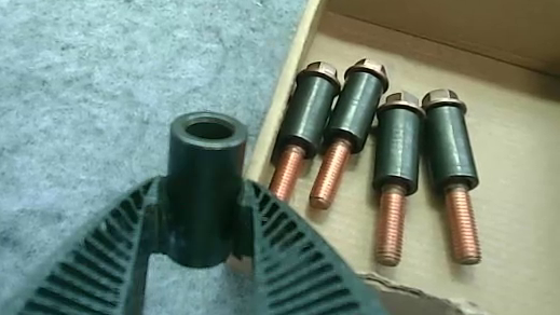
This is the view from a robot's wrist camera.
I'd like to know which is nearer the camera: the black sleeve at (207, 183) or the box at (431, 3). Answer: black sleeve
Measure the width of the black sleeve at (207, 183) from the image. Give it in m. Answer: 0.018
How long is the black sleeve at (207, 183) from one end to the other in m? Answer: 0.039
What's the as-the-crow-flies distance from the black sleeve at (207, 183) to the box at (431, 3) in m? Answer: 0.180
